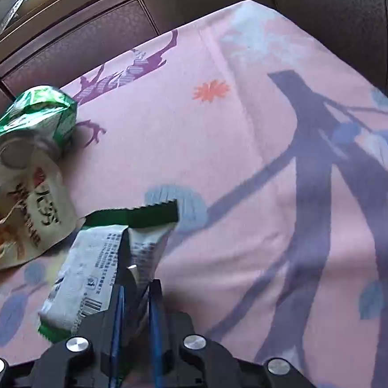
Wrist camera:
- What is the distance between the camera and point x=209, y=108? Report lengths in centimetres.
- 20.0 cm
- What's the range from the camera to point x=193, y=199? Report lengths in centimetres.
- 15.4 cm
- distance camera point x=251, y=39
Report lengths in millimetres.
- 251 mm
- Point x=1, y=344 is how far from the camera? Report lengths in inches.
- 5.1 in
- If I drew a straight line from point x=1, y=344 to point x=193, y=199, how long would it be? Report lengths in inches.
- 6.4 in
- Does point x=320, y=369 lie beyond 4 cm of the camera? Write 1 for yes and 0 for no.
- 1
